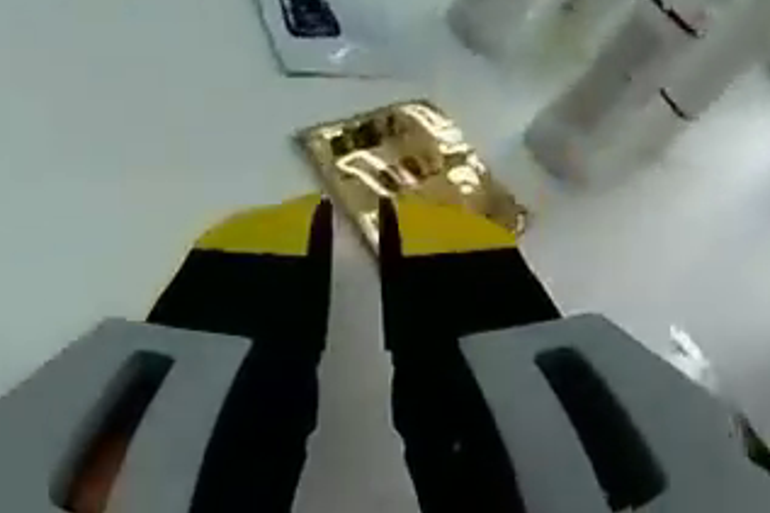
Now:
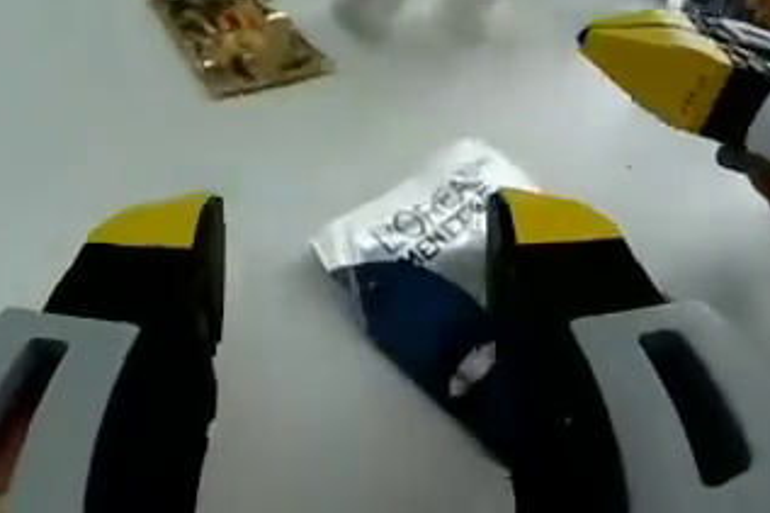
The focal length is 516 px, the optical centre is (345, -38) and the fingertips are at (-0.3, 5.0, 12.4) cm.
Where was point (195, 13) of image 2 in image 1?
[361, 150]
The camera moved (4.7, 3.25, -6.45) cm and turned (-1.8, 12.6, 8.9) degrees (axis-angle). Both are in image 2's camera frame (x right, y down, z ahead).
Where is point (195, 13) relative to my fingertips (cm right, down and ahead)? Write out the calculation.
Match in image 1: (361, 150)
Lens distortion: small
Without the rotation = (361, 150) rotated by (1.8, -12.6, -8.9) degrees = (275, 138)
Shift in y = 138 − 13 = 125 px
Pixels from centre = 138 − (-38) = 176 px
Depth = (focal length × move down − pixels from centre × move ahead) / shift = (516 × 3.25 − 176 × (-6.45)) / 125 = (1677 − (-1135.2)) / 125 = 2812.2 / 125 = 22.5 cm
Right of the camera ≈ -6.8 cm
Down from the camera ≈ 2.3 cm
Offset = (right, down, depth) − fingertips = (-6.8, 2.3, 22.5) − (-0.3, 5.0, 12.4) = (-6.5, -2.7, 10.1) cm
Would closing now pinch that exact spot? no
